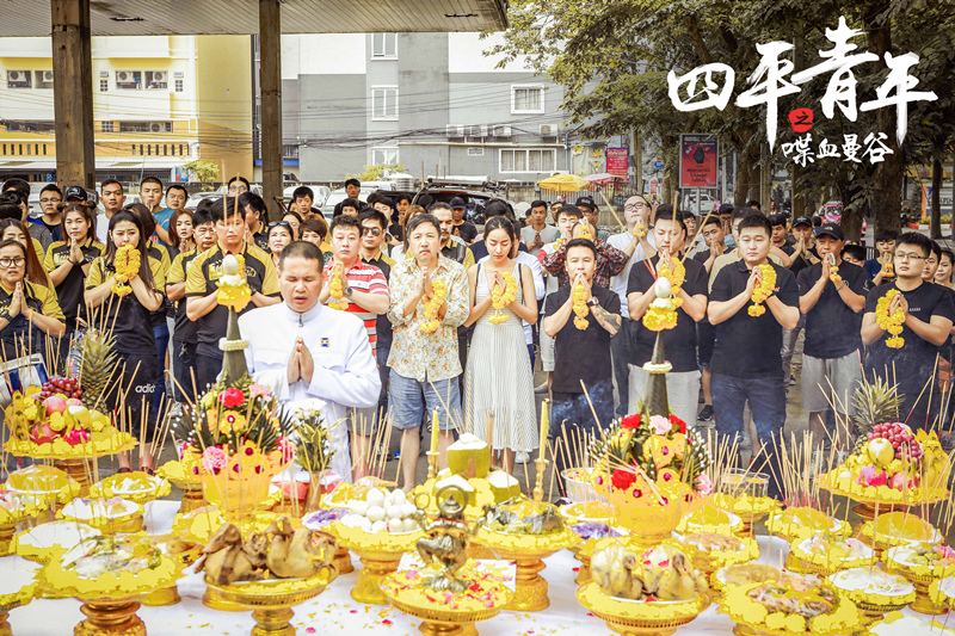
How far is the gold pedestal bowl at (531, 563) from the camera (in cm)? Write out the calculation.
Endpoints: (474, 539), (576, 539)
True span ≈ 26.6 cm
Span in the image = 576 − 474 = 102 px
Focal length ≈ 920 px
Depth = focal length × true span / span in the image = 920 × 26.6 / 102 = 239.9 cm
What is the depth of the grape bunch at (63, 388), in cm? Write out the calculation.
Endpoints: (39, 394), (82, 393)
True span ≈ 15.3 cm
Span in the image = √((82 − 39)² + (394 − 393)²) = 43 px
Depth = focal length × true span / span in the image = 920 × 15.3 / 43 = 327.3 cm
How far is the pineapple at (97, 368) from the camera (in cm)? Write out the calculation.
Endpoints: (109, 331), (90, 407)
True span ≈ 29.3 cm
Span in the image = √((109 − 90)² + (407 − 331)²) = 78 px
Depth = focal length × true span / span in the image = 920 × 29.3 / 78 = 345.6 cm
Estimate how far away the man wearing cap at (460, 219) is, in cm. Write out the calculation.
Endpoints: (451, 198), (470, 245)
True span ≈ 41.4 cm
Span in the image = √((470 − 451)² + (245 − 198)²) = 51 px
Depth = focal length × true span / span in the image = 920 × 41.4 / 51 = 746.8 cm
